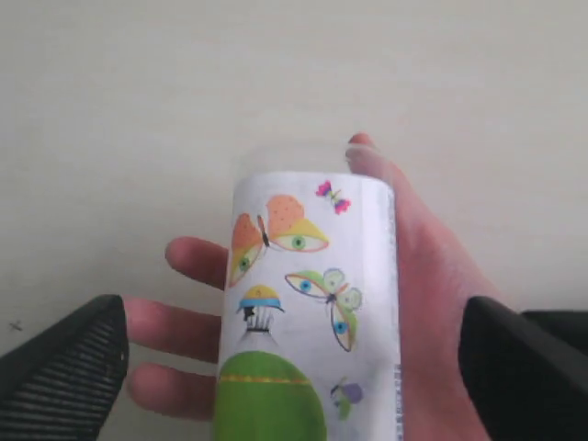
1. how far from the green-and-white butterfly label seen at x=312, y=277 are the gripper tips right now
1.4 cm.
